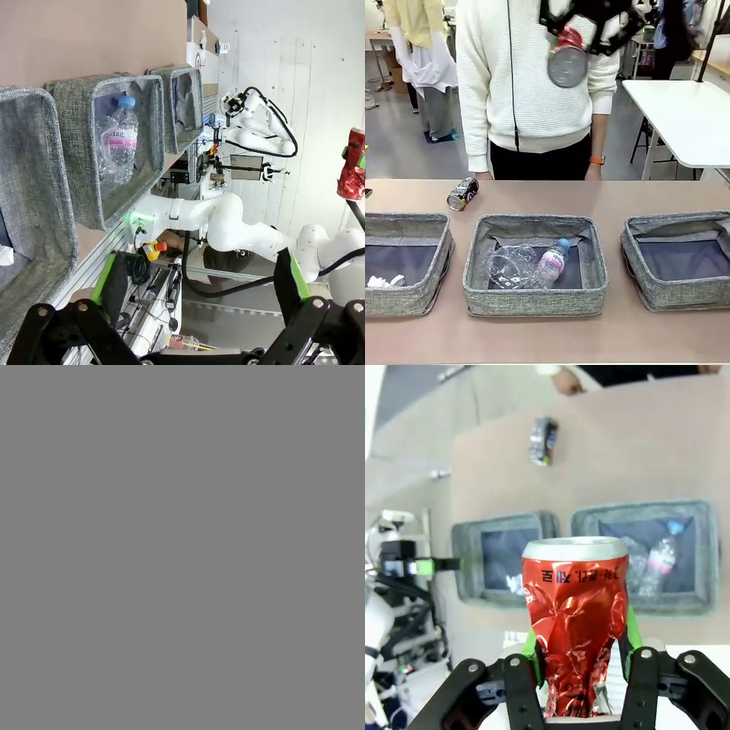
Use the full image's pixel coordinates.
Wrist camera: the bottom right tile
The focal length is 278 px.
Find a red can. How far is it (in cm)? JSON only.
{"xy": [576, 623], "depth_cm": 11.4}
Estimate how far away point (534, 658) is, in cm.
11.4
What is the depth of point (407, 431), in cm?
228.7
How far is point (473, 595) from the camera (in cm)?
75.0
